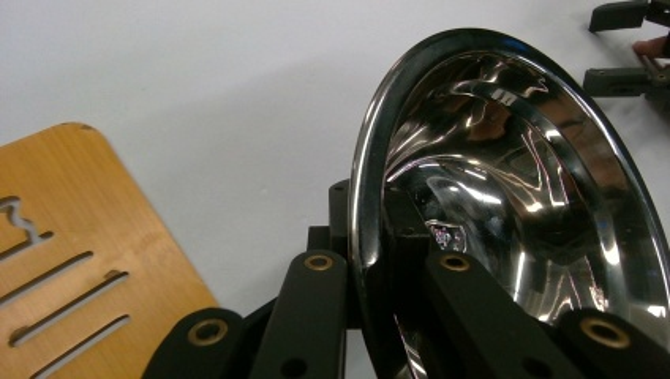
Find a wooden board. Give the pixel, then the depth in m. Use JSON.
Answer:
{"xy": [71, 237], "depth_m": 0.137}

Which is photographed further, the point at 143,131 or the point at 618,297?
the point at 143,131

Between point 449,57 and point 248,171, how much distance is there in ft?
0.359

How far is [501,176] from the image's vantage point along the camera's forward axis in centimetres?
17.2

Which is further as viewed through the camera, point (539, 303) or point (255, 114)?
point (255, 114)

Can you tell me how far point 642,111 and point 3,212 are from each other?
0.462 metres

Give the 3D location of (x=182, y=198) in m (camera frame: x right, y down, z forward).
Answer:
(-0.072, 0.004, 0.161)

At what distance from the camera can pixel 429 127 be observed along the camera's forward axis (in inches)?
6.18

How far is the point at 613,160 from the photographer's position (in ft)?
0.502

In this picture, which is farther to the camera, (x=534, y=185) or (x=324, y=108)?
(x=324, y=108)

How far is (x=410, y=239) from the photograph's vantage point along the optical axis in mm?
74

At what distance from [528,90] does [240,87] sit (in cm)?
14.4

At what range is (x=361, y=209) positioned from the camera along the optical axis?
80mm

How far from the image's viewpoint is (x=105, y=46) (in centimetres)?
17.2

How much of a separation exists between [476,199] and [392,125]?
0.100 meters

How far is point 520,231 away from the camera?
0.559 feet

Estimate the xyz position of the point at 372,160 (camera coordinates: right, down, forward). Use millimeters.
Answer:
(9, -7, 84)

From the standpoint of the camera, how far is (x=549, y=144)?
0.543 feet
